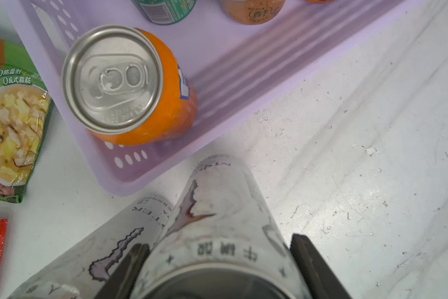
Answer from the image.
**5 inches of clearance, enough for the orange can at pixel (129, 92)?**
yes

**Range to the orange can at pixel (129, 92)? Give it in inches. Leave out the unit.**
4.7

